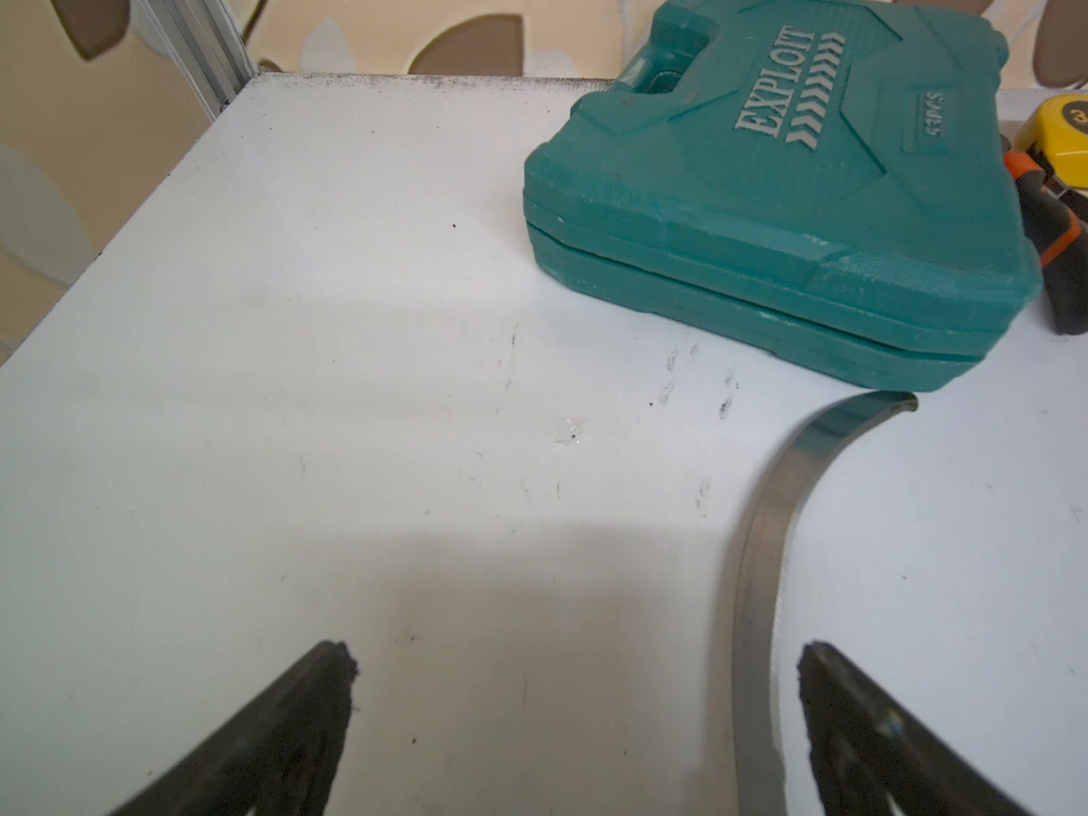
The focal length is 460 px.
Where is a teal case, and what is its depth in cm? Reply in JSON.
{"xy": [773, 183], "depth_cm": 17.6}
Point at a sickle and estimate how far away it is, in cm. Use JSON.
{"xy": [758, 537], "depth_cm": 16.0}
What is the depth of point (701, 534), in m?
0.161
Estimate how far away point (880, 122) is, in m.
0.197
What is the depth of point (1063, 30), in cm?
33.2
